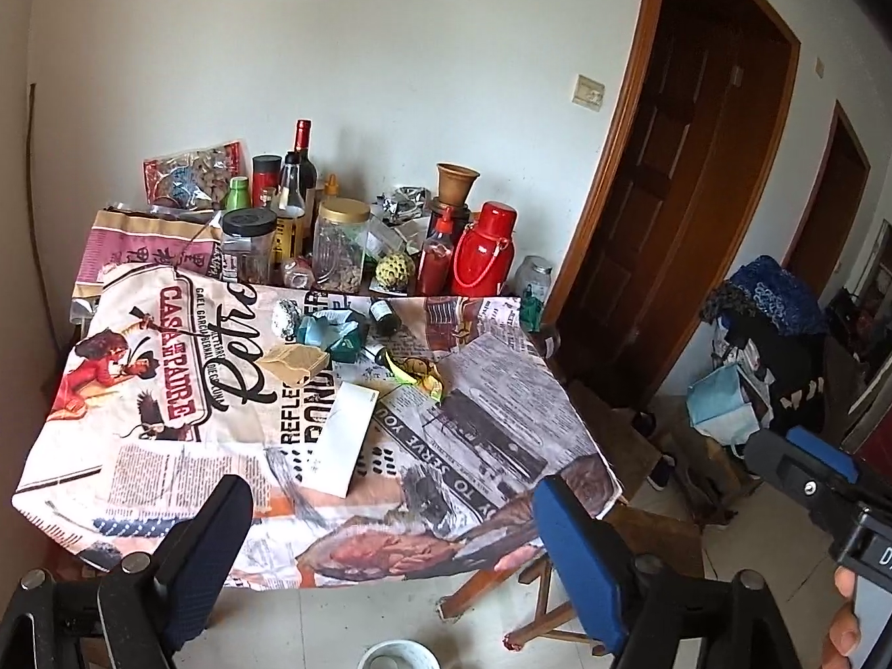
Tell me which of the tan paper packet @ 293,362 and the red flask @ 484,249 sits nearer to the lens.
Closer: the tan paper packet
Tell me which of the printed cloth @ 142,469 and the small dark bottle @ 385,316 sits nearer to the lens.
Closer: the printed cloth
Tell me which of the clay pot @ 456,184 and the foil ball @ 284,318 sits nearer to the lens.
Closer: the foil ball
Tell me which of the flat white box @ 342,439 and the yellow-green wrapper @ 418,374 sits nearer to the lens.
Closer: the flat white box
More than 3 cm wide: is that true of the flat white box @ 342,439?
yep
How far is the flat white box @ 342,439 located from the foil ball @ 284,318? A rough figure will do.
It's about 22 cm.
